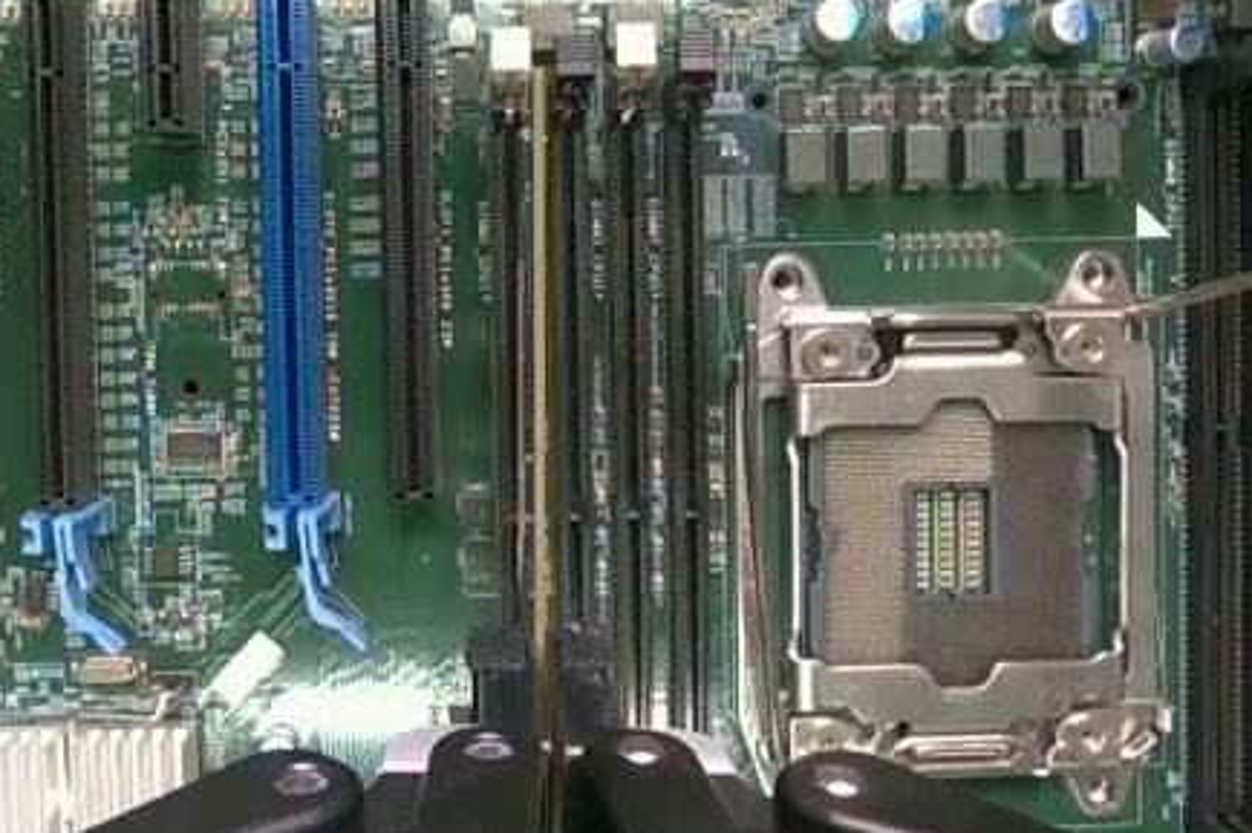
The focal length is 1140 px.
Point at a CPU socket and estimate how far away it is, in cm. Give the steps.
Position in the image: (962, 456)
Endpoints: (771, 536), (1154, 532)
Size in the image = √((1154 − 771)² + (536 − 532)²) = 383 px
True size ≈ 7.0 cm
Distance from the camera = focal length × true size ÷ size in the image = 1140 × 7.0 ÷ 383 = 20.8 cm
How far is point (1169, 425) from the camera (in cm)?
20.6
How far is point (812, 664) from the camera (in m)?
0.201
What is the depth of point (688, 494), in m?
0.204
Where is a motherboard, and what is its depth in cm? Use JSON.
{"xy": [437, 200], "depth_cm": 20.4}
